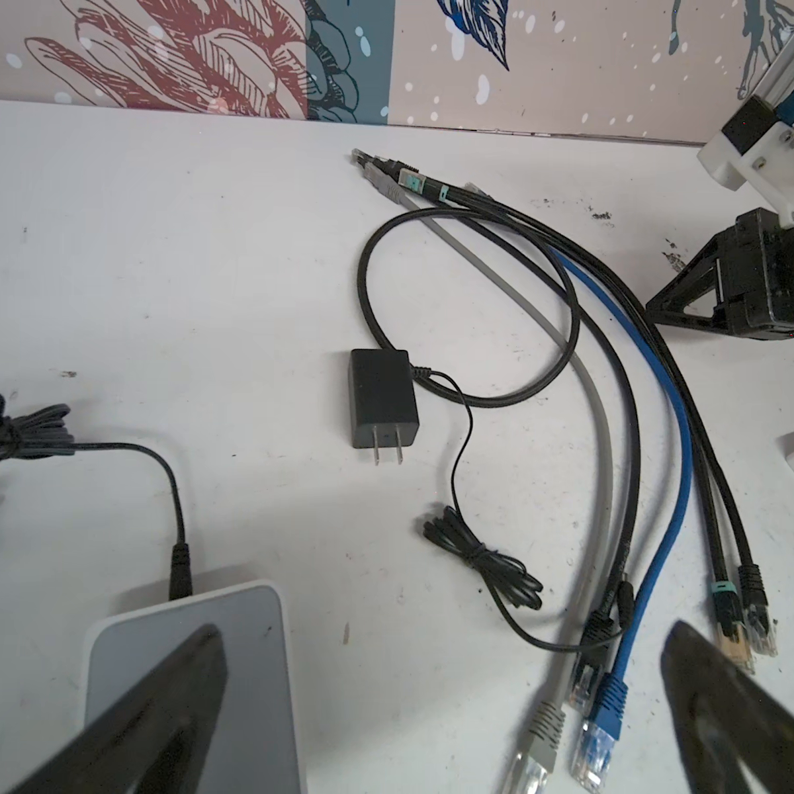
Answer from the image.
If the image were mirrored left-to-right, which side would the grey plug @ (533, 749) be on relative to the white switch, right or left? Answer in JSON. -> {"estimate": "left"}
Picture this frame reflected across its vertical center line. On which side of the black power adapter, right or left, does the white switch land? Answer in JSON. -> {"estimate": "right"}
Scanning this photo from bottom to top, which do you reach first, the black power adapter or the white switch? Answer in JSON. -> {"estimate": "the white switch"}
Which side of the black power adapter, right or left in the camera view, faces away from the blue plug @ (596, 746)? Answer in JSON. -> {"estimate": "left"}
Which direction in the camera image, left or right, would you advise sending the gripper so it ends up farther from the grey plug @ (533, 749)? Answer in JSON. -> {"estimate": "left"}
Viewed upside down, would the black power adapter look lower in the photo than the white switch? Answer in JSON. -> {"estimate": "yes"}
